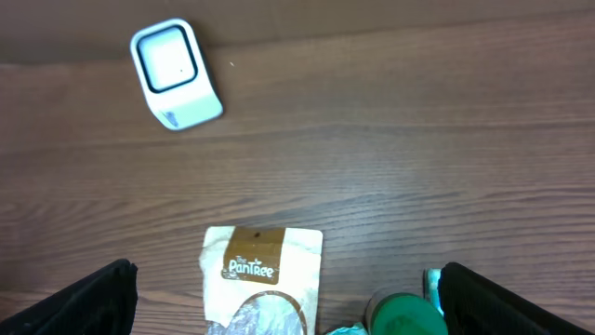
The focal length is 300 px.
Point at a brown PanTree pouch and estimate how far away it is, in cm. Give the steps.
Location: (258, 263)
Edges: (204, 281), (318, 281)
Apparent span = 318 - 204 = 114 px
Real span ≈ 13.2 cm
Depth = focal length × real span / apparent span = 300 × 13.2 / 114 = 34.7 cm
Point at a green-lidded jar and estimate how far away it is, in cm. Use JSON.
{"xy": [402, 314], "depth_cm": 26.5}
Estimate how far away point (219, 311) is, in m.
0.329
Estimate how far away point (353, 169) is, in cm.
39.7
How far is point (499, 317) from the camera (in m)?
0.068
